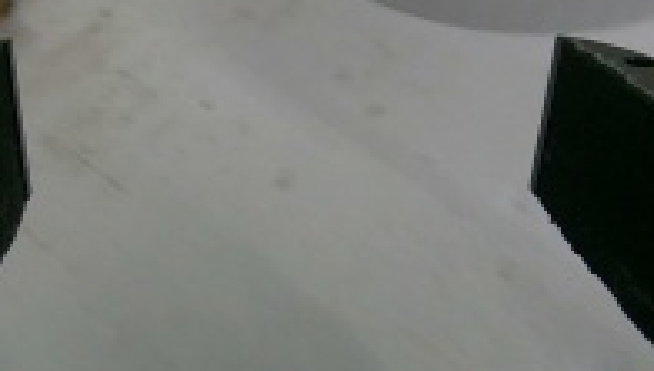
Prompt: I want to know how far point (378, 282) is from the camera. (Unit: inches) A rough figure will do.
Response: Close to 7 in.

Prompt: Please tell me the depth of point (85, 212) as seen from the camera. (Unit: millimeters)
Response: About 171 mm from the camera.

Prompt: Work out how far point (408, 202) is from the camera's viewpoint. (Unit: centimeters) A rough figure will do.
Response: The depth is 18 cm.

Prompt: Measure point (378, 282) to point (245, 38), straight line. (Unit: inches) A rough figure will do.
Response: About 3 in, straight-line.

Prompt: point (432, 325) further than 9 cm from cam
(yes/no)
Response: yes

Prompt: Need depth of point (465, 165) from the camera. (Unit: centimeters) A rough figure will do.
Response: 19 cm.

